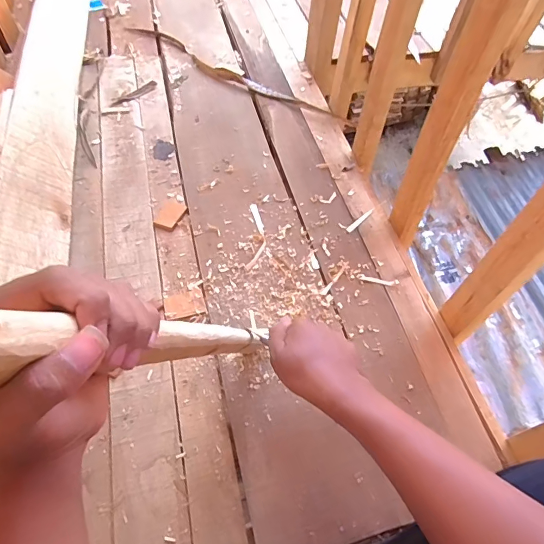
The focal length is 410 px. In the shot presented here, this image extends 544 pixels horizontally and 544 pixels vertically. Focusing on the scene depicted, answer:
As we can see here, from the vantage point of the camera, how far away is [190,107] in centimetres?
93.5

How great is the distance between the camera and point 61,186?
734mm

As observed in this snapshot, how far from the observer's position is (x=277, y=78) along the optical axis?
1.027 meters

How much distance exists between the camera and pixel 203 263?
2.278ft

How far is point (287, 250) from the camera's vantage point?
0.716m

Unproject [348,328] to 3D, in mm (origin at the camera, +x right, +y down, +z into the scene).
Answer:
(119, 88, 639)

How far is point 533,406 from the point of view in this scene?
1.075 metres

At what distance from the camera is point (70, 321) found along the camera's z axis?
199 millimetres

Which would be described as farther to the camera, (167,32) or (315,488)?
(167,32)

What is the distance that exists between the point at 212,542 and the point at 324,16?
1024 mm

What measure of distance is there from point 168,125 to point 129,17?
502 millimetres

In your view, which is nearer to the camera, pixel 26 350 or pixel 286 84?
pixel 26 350

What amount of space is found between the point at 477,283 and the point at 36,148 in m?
0.772

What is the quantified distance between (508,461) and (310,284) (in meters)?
0.368

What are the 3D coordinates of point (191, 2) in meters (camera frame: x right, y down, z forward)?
(-0.240, -0.800, 1.220)

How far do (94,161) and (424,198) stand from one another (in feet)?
2.069

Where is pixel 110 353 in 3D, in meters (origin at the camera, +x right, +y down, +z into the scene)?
(-0.085, 0.043, 0.216)

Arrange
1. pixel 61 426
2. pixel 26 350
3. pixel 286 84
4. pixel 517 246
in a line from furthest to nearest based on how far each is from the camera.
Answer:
pixel 286 84 → pixel 517 246 → pixel 61 426 → pixel 26 350

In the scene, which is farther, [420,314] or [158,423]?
[420,314]

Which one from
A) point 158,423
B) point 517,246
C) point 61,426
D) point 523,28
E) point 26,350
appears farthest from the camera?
point 523,28

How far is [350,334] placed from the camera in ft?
2.064

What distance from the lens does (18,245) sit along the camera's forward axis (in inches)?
24.23

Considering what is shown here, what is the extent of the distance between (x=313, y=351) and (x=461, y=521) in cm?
19.4
